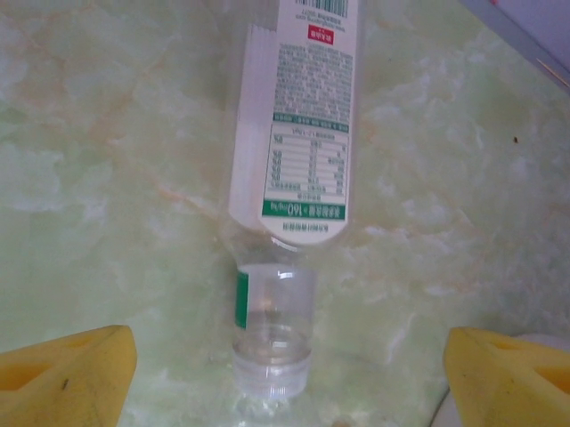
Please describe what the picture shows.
The picture shows a clear plastic bottle with a white label on a pale green marbled surface, with two yellow gripper fingers visible at the lower edges.
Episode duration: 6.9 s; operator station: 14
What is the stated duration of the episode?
The stated duration of the episode is 6.9 s.
the depth at pixel column 266, row 406 in centimeters?
21.3 cm
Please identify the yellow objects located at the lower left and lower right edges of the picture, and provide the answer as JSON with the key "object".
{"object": "gripper fingers"}
Can you tell if pixel column 240, row 317 is closer to the camera than pixel column 223, row 78? (Y/N)
Y
Is pixel column 549, row 60 nearer the camera than the white-labelled bottle seen at column 298, row 132, or is it the reverse?
The white-labelled bottle seen at column 298, row 132
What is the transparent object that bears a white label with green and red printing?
It is a clear plastic bottle.
